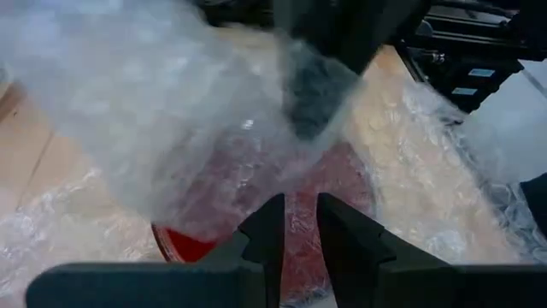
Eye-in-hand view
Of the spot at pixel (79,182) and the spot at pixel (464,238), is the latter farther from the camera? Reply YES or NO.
YES

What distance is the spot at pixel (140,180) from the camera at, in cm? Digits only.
20.1

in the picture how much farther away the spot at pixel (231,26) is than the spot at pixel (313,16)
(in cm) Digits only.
26.7

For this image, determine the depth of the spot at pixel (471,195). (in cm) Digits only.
26.1

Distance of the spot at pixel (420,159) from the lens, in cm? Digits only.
27.6

